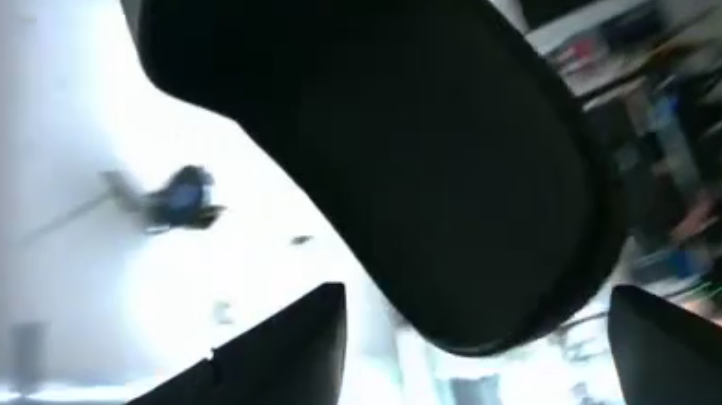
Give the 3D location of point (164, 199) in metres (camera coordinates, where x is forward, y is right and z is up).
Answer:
(2.717, -0.848, 0.012)

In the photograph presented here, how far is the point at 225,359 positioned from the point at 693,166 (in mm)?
3173

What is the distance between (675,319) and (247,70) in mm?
153

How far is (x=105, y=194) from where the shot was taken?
8.480 feet

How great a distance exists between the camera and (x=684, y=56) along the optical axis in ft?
9.19

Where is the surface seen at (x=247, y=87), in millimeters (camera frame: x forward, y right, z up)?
(201, -36, 38)

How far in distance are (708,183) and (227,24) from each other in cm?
311.3

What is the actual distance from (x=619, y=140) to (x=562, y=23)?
2.87 meters

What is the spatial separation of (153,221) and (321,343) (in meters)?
2.76

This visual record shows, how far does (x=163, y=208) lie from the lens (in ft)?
8.91

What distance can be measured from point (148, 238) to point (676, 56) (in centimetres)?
262.9

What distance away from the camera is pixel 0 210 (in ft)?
7.42

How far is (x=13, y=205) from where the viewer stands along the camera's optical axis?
2.30 m

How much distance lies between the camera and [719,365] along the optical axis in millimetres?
69

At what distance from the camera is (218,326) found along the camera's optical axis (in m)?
2.75

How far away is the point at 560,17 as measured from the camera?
534.0 centimetres

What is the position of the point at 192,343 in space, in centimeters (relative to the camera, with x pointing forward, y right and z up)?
(261.9, -70.6, -59.9)

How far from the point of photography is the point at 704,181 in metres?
2.77
